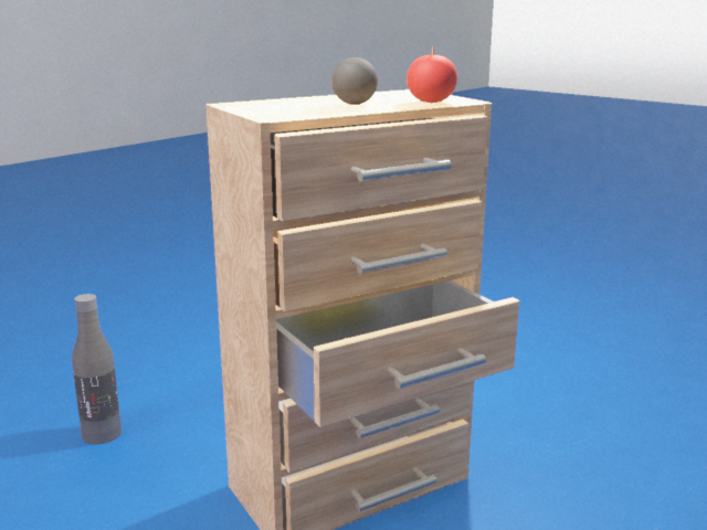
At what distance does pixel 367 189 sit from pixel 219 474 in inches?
19.99

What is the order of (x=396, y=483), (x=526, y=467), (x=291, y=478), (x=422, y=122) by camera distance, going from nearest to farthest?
(x=422, y=122) → (x=291, y=478) → (x=396, y=483) → (x=526, y=467)

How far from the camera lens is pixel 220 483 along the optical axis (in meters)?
1.093

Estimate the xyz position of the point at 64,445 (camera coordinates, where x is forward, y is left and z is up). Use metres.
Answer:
(1.181, 0.443, -0.277)

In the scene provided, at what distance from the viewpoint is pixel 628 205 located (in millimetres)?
2517

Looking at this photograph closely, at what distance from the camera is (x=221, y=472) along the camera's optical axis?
1118mm

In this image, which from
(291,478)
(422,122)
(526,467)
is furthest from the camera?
(526,467)

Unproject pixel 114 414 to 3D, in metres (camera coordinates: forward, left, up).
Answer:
(1.187, 0.368, -0.230)

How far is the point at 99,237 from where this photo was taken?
7.127ft

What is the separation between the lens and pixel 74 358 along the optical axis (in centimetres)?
114.5

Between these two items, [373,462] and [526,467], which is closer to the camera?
[373,462]

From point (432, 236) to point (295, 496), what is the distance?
13.98 inches

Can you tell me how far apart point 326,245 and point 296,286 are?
5.6 cm

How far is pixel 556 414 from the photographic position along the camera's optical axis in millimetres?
1273

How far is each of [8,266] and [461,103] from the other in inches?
56.68

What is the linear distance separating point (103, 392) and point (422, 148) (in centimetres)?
62.6

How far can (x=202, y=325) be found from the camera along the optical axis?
160.8cm

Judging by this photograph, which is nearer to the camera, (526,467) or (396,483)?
(396,483)

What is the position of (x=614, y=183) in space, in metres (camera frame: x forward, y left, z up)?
(2.806, -0.950, 0.295)

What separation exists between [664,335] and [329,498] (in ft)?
2.984

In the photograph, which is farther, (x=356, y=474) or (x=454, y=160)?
(x=356, y=474)

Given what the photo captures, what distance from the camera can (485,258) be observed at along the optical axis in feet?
6.604

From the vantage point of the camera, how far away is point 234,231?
2.940 feet
